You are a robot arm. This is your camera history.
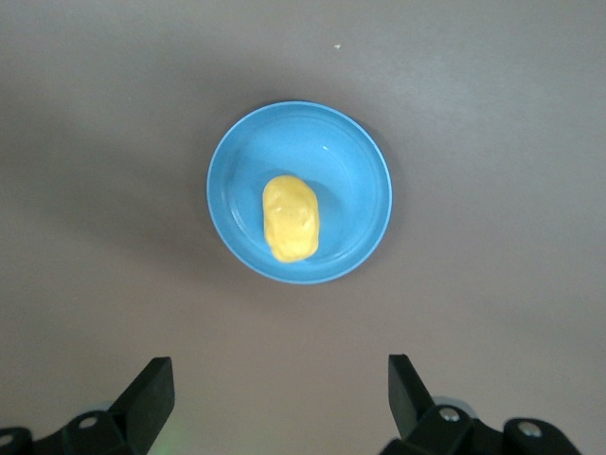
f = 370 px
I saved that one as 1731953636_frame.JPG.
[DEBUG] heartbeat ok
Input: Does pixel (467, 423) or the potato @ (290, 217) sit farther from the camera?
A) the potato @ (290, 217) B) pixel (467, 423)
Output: A
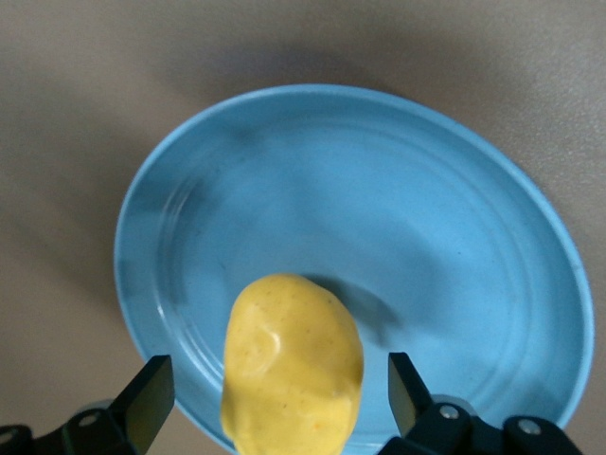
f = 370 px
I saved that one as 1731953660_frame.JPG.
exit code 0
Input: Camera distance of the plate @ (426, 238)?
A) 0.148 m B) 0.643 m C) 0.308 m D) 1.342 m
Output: A
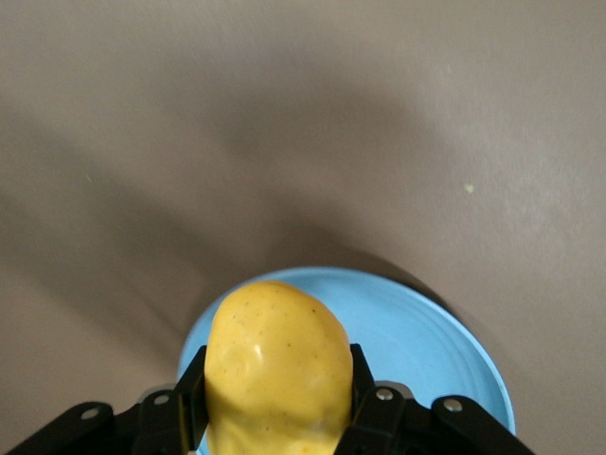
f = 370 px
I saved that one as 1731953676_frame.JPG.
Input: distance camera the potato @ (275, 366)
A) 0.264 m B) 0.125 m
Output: B
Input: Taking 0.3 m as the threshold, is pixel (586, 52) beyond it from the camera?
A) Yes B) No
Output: B
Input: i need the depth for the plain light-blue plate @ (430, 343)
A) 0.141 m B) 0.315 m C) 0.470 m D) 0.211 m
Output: D
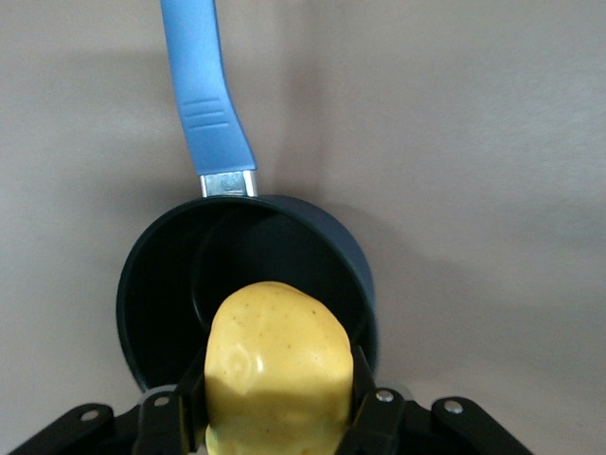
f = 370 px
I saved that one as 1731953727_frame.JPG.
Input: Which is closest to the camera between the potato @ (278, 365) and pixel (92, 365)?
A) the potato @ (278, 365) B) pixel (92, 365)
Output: A
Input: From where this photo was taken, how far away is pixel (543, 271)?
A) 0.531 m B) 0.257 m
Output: B
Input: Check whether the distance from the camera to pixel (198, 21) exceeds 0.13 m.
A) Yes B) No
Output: A
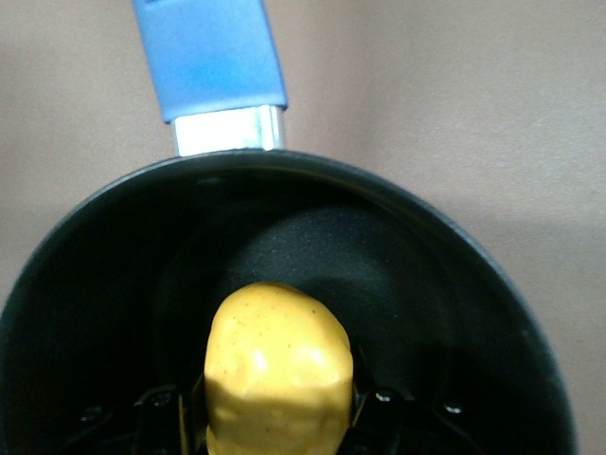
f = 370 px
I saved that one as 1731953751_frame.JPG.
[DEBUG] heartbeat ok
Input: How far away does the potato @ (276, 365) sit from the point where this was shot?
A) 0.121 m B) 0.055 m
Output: A
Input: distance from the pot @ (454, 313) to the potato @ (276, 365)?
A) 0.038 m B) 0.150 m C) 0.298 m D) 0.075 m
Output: D
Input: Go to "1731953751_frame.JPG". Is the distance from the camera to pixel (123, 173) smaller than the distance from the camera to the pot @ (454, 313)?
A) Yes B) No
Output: B
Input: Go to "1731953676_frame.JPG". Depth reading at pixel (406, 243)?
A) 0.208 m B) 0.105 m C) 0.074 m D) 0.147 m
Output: A
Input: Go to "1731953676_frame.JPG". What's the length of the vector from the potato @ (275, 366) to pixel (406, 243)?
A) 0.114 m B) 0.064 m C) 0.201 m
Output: A
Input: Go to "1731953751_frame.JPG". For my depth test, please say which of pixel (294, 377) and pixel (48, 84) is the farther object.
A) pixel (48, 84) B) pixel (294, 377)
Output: A
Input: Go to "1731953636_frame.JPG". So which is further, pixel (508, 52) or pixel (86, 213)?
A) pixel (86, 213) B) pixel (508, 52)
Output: A
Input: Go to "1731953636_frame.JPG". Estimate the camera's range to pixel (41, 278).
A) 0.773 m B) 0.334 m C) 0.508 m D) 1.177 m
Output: C
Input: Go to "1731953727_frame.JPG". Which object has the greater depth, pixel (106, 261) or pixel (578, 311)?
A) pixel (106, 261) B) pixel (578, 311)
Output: A
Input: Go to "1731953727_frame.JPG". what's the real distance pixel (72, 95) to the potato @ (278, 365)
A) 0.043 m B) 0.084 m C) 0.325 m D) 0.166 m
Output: C
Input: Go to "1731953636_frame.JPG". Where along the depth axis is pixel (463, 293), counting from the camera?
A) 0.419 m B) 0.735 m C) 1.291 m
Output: A
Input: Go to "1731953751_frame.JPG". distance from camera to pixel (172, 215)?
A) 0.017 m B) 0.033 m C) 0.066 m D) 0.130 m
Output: D
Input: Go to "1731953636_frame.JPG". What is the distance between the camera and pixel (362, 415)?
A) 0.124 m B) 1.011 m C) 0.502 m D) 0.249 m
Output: C
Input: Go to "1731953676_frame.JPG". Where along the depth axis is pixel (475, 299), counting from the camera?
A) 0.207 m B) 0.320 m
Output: A
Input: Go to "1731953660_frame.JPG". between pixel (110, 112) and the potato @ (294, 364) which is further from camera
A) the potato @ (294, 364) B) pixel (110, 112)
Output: B
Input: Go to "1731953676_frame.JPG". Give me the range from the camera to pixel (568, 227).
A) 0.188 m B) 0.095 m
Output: A
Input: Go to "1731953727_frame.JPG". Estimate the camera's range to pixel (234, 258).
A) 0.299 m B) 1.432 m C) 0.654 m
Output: A
